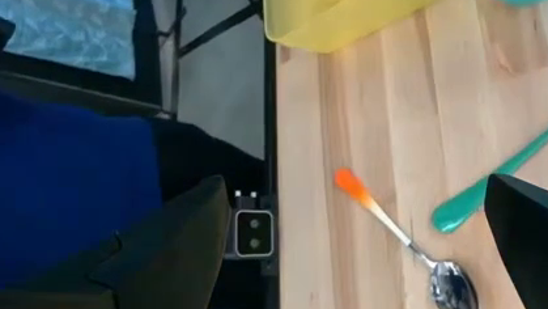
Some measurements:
Comparing the surface at (492,93) with the surface at (242,147), the object at greater depth is the surface at (242,147).
By my estimate, the surface at (464,168) is 304 mm from the camera.
The surface at (156,36) appears at a camera distance of 2634 mm.
